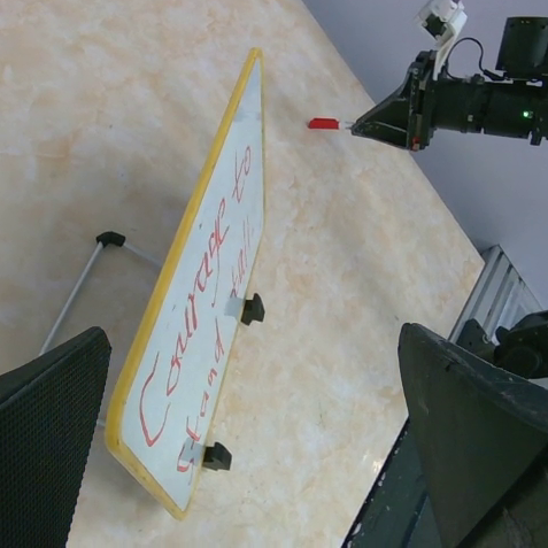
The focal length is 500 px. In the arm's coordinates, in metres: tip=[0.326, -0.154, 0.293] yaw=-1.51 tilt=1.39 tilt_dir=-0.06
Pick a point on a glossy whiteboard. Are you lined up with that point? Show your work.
Glossy whiteboard: pixel (172, 375)
Going straight down, the gripper lands at: (137, 400)
Gap right in the picture ≈ 0.033 m
Gap up in the picture ≈ 0.025 m
Picture right, in the arm's axes = (cos(yaw), sin(yaw)) = (cos(-1.51), sin(-1.51)) = (0.061, -0.998)
Picture up, in the arm's axes = (-sin(yaw), cos(yaw)) = (0.998, 0.061)
Move = gap right · picture right + gap up · picture up = 0.033 · (0.061, -0.998) + 0.025 · (0.998, 0.061) = (0.027, -0.031) m
Target = tip + move = (0.326, -0.154) + (0.027, -0.031) = (0.353, -0.185) m
Distance to move = √(0.027² + (-0.031)²) = 0.041 m
Lined up (within 0.02 m)? 0.041 ≥ 0.02, so no
